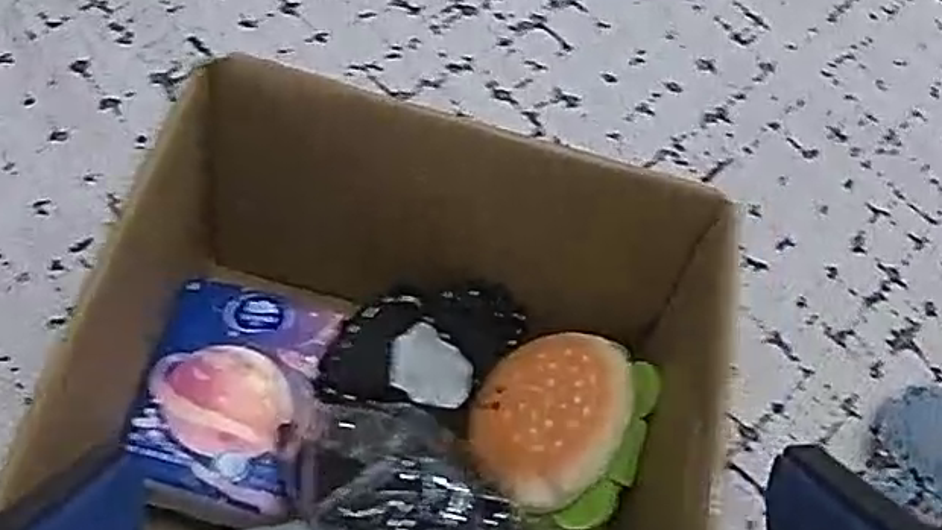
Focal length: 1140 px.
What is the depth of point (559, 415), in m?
0.309
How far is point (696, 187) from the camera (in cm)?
30.3
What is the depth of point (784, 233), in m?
0.431
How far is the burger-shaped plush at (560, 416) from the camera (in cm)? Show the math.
Actual size ≈ 5.8 cm
Endpoints: (531, 527), (582, 334)
Size in pixels = √((582 - 531)² + (527 - 334)²) = 200 px
Depth = focal length · actual size / size in pixels = 1140 · 5.8 / 200 = 33.1 cm
